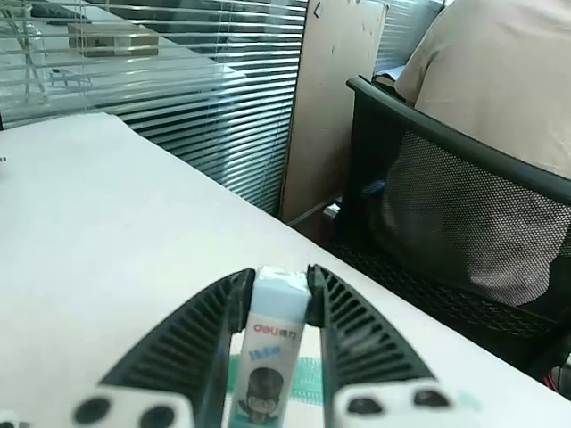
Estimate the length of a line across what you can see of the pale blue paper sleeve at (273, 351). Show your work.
Physical size ≈ 1.8 cm
Edges: (242, 345), (298, 356)
Size in the image = √((298 - 242)² + (356 - 345)²) = 57 px
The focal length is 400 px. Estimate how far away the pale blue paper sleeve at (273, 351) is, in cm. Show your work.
Distance from the camera = focal length · physical size / size in the image = 400 · 1.8 / 57 = 12.6 cm
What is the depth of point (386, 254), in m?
0.744
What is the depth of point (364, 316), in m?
0.106
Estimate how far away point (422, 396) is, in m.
0.079
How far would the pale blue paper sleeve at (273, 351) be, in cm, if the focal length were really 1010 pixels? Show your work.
Distance from the camera = focal length · physical size / size in the image = 1010 · 1.8 / 57 = 31.9 cm
